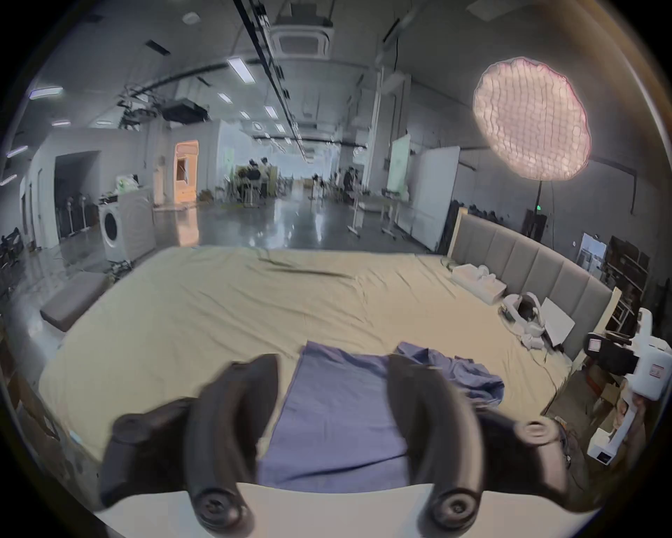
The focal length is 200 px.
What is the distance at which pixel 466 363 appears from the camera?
442 mm

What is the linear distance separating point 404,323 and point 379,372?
9.23 inches

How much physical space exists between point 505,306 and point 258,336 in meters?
1.01

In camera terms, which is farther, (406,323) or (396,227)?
(396,227)

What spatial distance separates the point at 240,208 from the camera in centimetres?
474.6

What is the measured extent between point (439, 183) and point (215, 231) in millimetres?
3837

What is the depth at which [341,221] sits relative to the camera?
4.37 metres

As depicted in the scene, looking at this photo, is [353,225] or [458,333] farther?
[353,225]

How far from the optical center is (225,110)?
4.67m

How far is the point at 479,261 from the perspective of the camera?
1.05m

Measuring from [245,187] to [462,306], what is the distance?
6182 millimetres

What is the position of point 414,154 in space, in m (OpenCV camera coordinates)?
(1.690, -2.481, 3.609)

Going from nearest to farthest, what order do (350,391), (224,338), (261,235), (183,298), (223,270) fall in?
(350,391), (224,338), (183,298), (223,270), (261,235)

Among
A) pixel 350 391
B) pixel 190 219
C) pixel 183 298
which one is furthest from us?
pixel 190 219

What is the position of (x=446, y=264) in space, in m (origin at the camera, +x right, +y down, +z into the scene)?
(0.721, -0.032, 1.182)

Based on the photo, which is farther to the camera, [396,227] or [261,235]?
[396,227]

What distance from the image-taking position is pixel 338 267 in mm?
948

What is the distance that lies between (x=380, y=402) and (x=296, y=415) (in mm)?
173

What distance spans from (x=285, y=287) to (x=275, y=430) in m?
0.52

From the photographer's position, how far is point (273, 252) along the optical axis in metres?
1.02

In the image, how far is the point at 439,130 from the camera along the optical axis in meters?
5.59

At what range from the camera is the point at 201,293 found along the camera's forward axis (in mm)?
606

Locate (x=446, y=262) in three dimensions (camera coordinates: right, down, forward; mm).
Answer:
(749, -48, 1223)
